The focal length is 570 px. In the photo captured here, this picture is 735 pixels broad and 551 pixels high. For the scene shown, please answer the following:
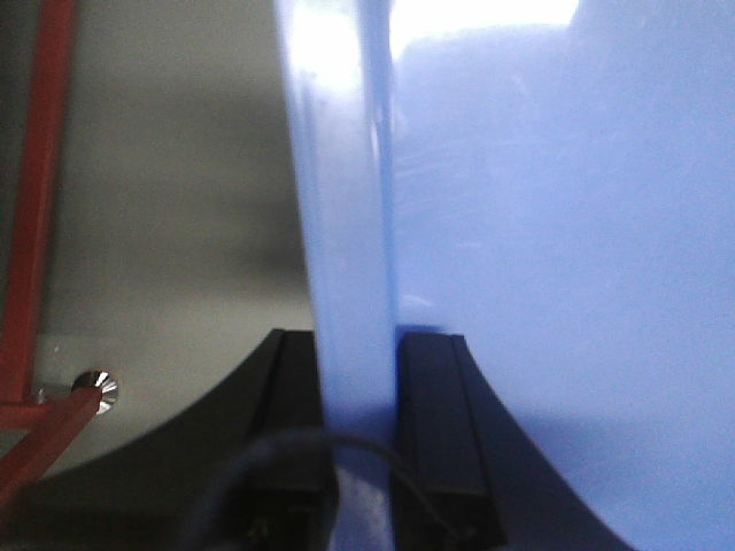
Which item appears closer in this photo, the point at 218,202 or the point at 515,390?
the point at 515,390

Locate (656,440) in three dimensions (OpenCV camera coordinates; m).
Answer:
(0.081, 0.051, 0.152)

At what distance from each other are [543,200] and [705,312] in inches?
2.18

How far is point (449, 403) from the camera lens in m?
0.089

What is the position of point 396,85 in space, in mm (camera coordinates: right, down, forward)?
(9, -36, 123)

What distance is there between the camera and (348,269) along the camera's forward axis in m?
0.083

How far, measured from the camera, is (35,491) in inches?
2.42

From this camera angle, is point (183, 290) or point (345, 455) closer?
point (345, 455)

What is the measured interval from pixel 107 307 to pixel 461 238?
930 mm

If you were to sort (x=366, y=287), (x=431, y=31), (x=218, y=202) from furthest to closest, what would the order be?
1. (x=218, y=202)
2. (x=431, y=31)
3. (x=366, y=287)

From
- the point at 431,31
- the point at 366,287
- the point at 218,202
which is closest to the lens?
the point at 366,287

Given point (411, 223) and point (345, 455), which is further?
point (411, 223)

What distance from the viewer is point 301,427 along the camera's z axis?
0.086 m

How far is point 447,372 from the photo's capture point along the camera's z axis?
99 millimetres

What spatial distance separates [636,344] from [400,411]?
8.2 cm

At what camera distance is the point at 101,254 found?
0.941m

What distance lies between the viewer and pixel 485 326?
0.137 meters

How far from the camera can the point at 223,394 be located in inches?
3.41

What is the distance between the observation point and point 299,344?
106 millimetres

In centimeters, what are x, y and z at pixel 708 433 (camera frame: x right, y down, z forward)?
(9.7, 5.0, 15.5)

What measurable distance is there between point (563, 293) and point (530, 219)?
0.069 ft

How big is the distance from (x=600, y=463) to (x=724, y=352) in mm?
43

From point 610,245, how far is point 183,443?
10.7 cm
